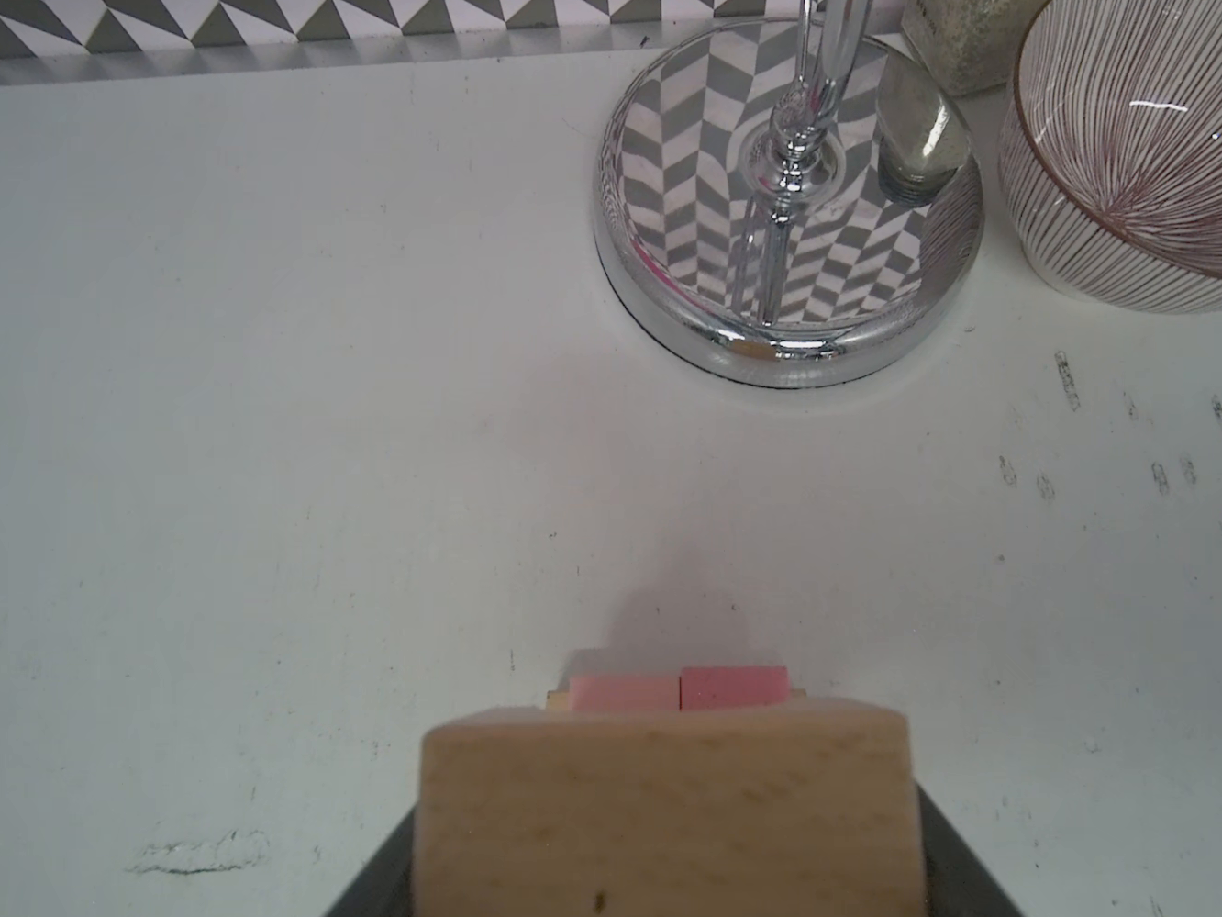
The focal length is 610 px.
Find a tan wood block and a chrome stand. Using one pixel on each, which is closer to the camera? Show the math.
Tan wood block: pixel (635, 848), depth ≈ 6.9 cm
Chrome stand: pixel (788, 175), depth ≈ 22.6 cm
Compare the depths: 6.9 < 22.6
Closer: tan wood block
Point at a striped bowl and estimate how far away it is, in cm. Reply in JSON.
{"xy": [1210, 141], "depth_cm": 21.8}
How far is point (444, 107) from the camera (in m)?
0.272
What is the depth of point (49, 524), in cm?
21.3
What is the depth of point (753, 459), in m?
0.215
